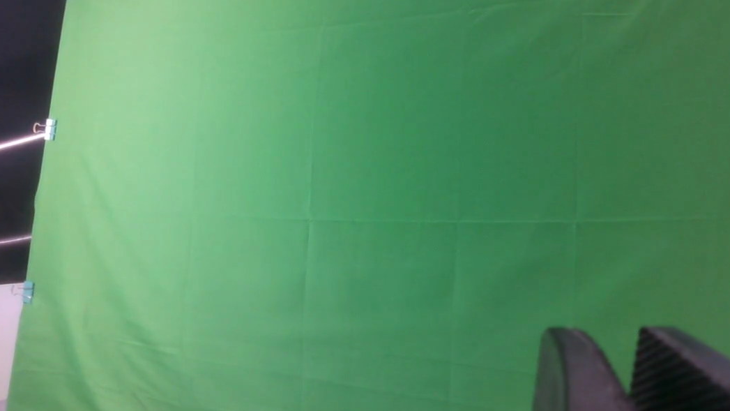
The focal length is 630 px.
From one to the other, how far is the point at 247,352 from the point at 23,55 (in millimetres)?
622

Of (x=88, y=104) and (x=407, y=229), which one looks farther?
(x=88, y=104)

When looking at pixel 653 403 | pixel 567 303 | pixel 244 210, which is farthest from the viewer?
pixel 244 210

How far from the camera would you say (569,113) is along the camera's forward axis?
62.4 centimetres

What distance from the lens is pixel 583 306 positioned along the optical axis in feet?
1.98

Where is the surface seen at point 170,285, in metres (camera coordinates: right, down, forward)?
(-0.253, 0.104, 0.835)

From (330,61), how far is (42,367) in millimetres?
614

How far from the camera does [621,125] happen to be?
601 mm

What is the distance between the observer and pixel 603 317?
1.951 ft

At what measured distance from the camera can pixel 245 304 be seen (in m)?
0.78

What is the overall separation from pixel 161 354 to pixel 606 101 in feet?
2.04

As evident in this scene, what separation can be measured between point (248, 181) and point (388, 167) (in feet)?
0.63

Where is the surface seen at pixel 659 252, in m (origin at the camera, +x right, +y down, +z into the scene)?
(0.272, 0.044, 0.577)

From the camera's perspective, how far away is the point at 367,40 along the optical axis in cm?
73.4

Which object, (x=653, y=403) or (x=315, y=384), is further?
(x=315, y=384)

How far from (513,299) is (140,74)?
594 millimetres

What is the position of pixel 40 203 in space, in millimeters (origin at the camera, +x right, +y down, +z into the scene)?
(-481, -3, 960)

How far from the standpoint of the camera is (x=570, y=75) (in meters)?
0.63

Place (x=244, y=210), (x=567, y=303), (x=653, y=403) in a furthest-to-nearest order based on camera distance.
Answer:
(x=244, y=210) → (x=567, y=303) → (x=653, y=403)

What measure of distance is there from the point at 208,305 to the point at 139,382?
0.497ft

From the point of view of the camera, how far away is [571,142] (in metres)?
0.62

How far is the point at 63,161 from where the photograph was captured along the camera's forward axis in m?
0.94
